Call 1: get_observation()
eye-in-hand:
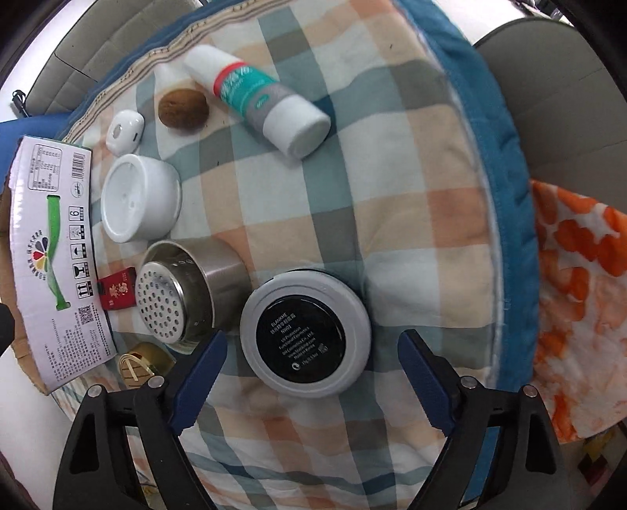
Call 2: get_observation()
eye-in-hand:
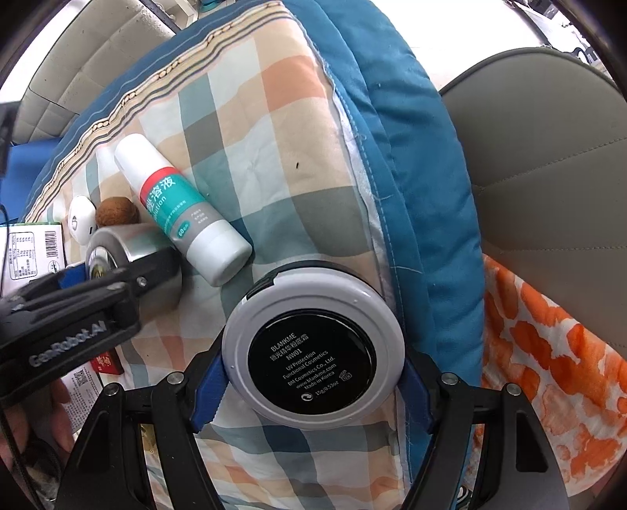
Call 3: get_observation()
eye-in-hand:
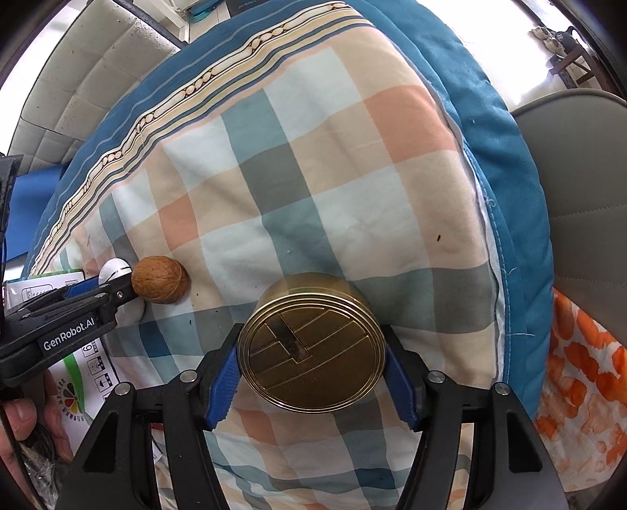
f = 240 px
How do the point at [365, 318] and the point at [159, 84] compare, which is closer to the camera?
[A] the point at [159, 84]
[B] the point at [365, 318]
[B]
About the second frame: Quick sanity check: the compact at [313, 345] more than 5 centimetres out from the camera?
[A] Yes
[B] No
[A]
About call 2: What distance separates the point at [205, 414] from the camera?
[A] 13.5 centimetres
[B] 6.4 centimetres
[B]
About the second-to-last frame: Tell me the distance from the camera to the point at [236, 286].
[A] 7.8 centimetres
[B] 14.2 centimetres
[B]
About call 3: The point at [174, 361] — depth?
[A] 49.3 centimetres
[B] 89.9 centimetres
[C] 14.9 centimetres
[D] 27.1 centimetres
[C]
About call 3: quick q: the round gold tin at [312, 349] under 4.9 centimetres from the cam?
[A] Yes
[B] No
[B]
